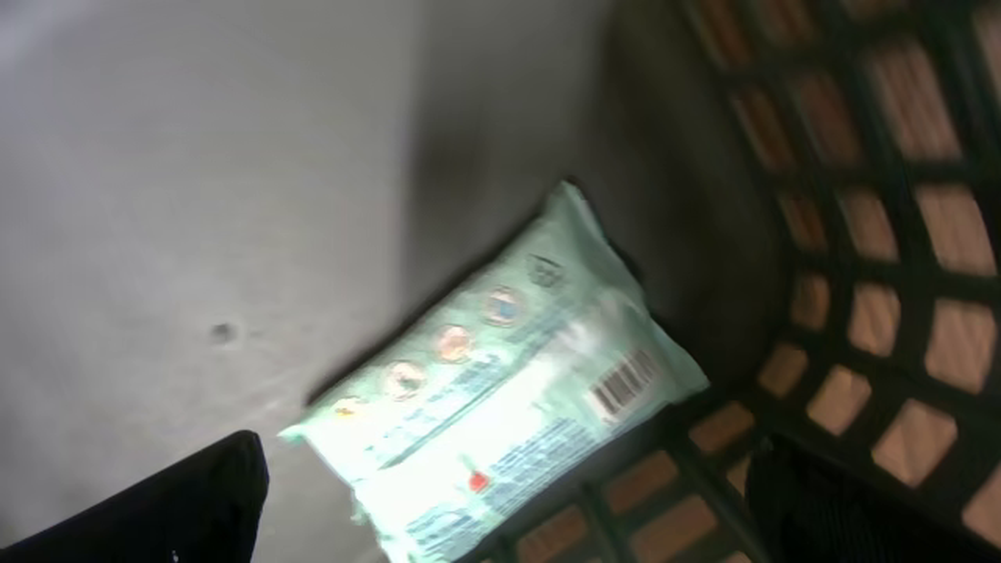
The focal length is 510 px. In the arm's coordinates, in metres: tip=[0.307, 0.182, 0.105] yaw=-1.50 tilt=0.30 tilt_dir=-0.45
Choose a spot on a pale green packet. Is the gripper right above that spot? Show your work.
Pale green packet: pixel (537, 366)
Going straight down, the gripper lands at: (469, 351)
Error right in the picture ~ 0.021 m
Error up in the picture ~ -0.004 m
Picture right, in the arm's axes = (cos(yaw), sin(yaw)) = (cos(-1.50), sin(-1.50)) = (0.071, -0.997)
Picture up, in the arm's axes = (-sin(yaw), cos(yaw)) = (0.997, 0.071)
Move = error right * picture right + error up * picture up = 0.021 * (0.071, -0.997) + (-0.004) * (0.997, 0.071) = (-0.002, -0.021) m
New position = tip + move = (0.307, 0.182) + (-0.002, -0.021) = (0.305, 0.161) m
Distance to move = sqrt((-0.002)**2 + (-0.021)**2) = 0.021 m
Lined up (within 0.02 m)? 0.021 >= 0.02, so no
